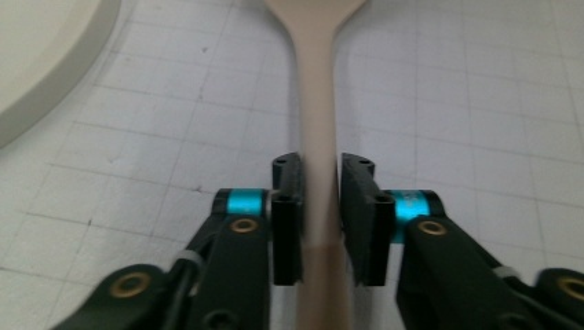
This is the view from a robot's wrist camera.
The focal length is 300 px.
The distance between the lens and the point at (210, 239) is 6.8cm.
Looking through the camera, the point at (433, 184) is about 11.6cm away.
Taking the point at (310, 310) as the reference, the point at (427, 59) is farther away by 5.9cm.
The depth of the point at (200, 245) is 6.6cm.
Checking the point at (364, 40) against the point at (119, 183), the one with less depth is the point at (119, 183).
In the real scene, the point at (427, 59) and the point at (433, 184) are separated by 6.2cm, point to point.
